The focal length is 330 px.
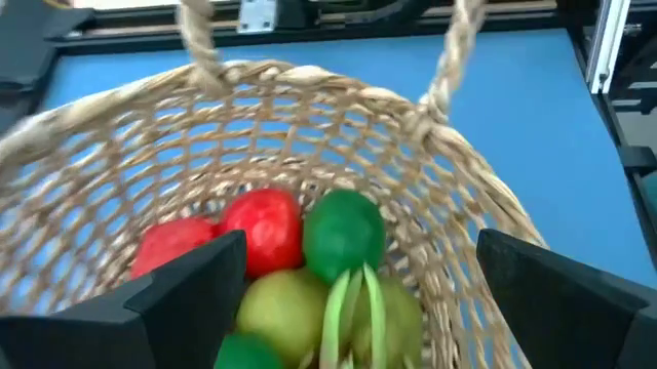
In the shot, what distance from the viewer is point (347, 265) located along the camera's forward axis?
24.1 centimetres

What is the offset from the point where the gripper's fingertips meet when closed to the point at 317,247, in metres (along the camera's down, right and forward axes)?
(0.026, -0.020, 0.140)

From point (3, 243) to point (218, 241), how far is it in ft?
0.516

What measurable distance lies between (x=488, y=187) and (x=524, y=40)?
38.3cm

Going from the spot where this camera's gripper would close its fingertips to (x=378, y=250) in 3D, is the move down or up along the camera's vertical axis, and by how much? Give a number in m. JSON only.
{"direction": "down", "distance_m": 0.029}

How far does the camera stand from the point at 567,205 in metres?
0.341

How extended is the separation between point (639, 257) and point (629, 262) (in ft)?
0.035

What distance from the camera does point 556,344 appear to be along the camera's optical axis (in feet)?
0.241

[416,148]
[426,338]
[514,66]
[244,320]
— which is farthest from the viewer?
[514,66]

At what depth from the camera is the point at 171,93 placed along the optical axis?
0.160 meters

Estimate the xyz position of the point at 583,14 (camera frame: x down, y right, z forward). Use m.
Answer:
(-0.216, 0.315, 0.410)

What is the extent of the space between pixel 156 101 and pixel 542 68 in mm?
447

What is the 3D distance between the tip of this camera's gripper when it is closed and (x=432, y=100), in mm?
80

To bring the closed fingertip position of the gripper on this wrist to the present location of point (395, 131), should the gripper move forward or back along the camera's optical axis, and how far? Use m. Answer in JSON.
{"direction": "forward", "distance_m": 0.084}

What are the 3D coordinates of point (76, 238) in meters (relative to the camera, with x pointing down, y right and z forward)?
(0.038, -0.192, 0.248)

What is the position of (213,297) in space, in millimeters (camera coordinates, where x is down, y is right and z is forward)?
(28, -29, 83)

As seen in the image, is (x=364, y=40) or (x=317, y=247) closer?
(x=317, y=247)

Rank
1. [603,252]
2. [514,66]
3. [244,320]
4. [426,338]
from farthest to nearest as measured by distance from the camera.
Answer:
[514,66]
[603,252]
[426,338]
[244,320]

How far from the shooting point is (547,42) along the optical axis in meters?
0.430

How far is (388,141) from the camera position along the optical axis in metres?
0.229

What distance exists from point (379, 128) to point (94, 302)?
0.200 meters

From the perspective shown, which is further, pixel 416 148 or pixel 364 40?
pixel 364 40

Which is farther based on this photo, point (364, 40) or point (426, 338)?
point (364, 40)

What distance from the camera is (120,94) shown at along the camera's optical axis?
14.5cm

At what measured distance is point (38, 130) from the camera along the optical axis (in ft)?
0.429

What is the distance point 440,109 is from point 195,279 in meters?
0.126

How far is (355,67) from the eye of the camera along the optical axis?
0.440 meters
